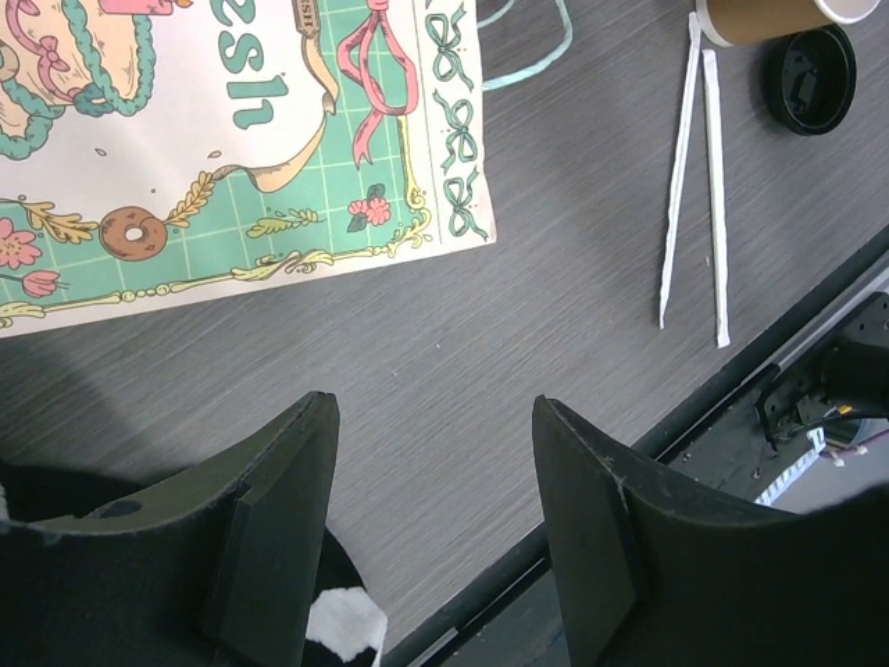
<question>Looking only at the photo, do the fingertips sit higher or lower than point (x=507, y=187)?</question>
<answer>lower</answer>
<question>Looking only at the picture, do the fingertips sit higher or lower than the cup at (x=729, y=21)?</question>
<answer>lower</answer>
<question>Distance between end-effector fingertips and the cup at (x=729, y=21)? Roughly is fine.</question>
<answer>41 centimeters</answer>
